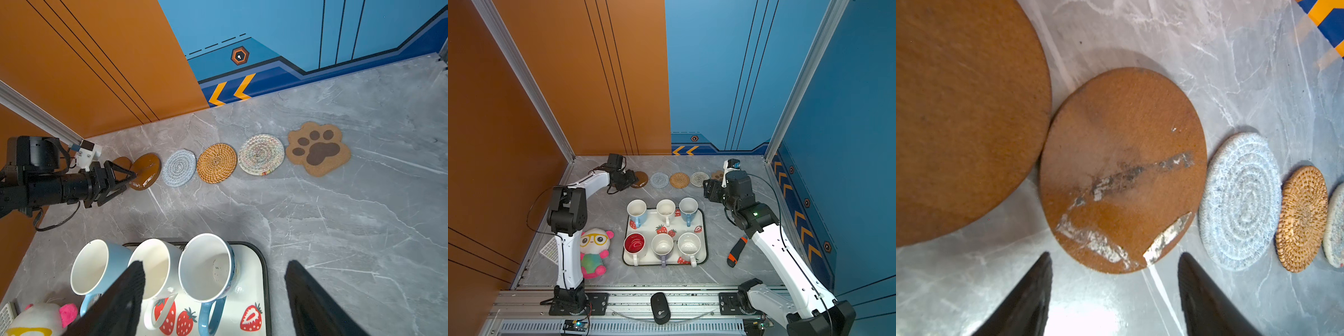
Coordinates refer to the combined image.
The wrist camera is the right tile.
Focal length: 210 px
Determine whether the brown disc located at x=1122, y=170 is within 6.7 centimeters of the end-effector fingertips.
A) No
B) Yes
B

